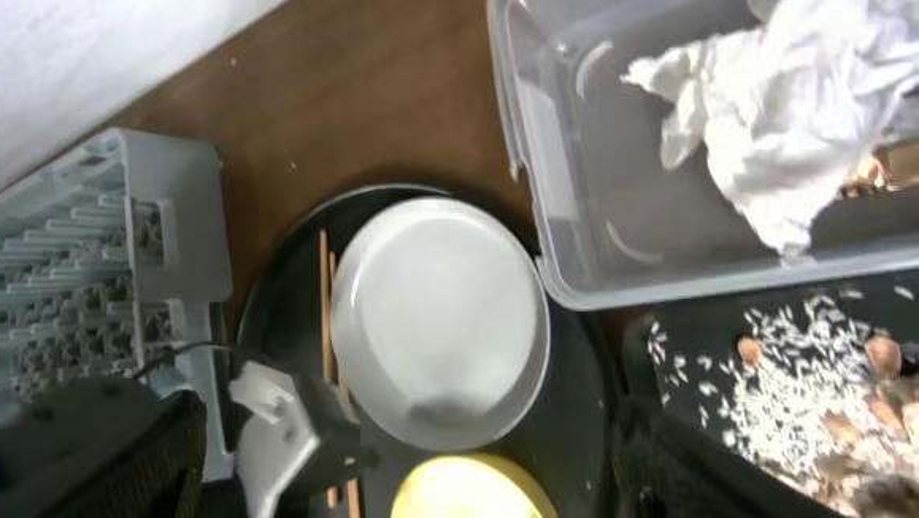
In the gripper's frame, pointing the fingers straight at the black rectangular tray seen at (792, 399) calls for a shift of 21 centimeters to the right and 13 centimeters down.
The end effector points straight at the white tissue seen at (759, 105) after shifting 18 centimeters to the right and 2 centimeters up.
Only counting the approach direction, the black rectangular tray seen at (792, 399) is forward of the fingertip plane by 15 centimeters.
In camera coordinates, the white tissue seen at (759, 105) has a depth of 27 centimeters.
